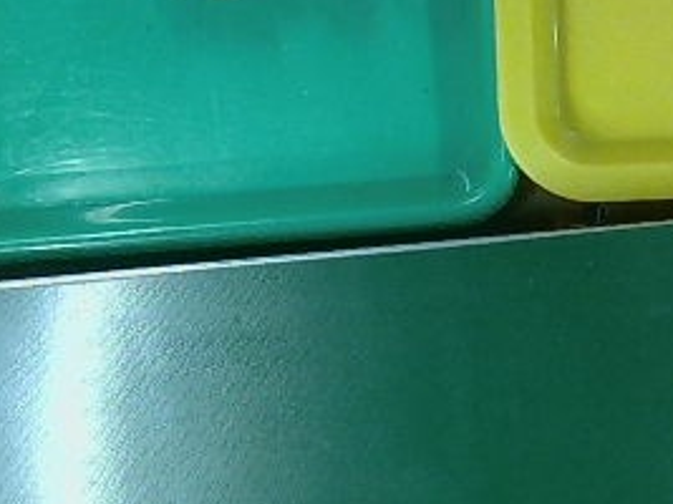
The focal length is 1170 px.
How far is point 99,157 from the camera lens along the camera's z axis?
514 millimetres

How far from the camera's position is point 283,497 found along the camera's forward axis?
0.441 meters

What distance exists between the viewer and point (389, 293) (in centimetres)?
42.9

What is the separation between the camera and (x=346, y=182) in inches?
19.61

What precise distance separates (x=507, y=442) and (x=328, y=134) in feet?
0.504

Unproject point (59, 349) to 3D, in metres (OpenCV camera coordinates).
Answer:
(-0.101, 0.036, 0.451)

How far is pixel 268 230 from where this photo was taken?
481mm

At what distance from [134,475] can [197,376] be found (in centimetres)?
4.5

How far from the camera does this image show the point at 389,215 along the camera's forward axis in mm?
472

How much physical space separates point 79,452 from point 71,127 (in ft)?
0.464

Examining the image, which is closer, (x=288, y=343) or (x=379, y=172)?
(x=288, y=343)

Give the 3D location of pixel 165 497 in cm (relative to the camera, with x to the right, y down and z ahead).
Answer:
(-6.4, 9.2, 44.8)

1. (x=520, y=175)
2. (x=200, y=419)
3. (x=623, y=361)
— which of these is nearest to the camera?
(x=623, y=361)

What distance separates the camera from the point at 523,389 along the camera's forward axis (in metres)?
0.423

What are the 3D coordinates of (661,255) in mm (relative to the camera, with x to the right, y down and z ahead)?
(116, 1, 411)

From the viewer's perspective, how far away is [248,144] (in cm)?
50.4

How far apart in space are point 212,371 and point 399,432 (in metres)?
0.072

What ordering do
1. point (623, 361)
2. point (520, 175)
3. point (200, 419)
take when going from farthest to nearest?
point (520, 175), point (200, 419), point (623, 361)

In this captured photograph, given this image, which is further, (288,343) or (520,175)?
(520,175)

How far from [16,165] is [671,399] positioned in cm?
28.8

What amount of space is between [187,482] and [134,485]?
0.020 meters

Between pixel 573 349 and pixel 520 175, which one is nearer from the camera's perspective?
pixel 573 349

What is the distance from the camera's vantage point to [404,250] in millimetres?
426
